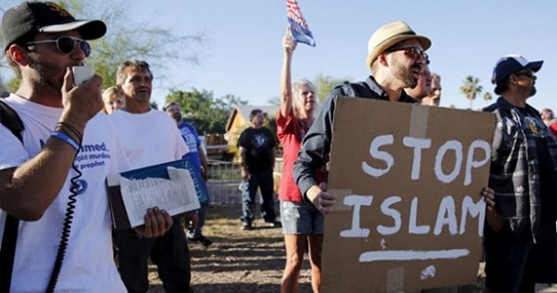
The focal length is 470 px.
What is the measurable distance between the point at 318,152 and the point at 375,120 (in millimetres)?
398

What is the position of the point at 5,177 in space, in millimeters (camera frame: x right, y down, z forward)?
(-829, 93, 1419)

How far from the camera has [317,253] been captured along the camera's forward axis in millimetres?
3639

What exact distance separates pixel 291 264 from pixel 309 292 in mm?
1362

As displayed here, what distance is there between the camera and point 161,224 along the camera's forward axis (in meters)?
1.80

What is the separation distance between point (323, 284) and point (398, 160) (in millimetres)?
696

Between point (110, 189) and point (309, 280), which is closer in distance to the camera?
point (110, 189)

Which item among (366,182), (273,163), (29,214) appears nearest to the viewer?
(29,214)

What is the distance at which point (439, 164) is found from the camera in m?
2.41

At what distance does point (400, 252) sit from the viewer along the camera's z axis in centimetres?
233

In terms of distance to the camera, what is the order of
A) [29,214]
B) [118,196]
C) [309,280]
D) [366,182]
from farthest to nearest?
[309,280]
[366,182]
[118,196]
[29,214]

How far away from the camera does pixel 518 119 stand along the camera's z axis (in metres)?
3.24

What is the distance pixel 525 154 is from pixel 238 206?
9.48 meters

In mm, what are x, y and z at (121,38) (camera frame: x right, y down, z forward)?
(-4923, -3369, 14648)

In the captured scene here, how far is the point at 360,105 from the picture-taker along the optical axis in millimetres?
2166

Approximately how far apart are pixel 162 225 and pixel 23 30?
84 centimetres

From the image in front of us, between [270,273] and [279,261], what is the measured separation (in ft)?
1.81

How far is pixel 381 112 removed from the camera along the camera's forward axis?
222 centimetres

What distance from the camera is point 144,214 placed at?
1777 mm

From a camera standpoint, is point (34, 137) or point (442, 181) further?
point (442, 181)

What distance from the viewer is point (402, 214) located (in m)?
2.32

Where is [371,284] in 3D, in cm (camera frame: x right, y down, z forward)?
(45, 66, 226)

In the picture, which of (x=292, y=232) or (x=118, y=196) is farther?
(x=292, y=232)
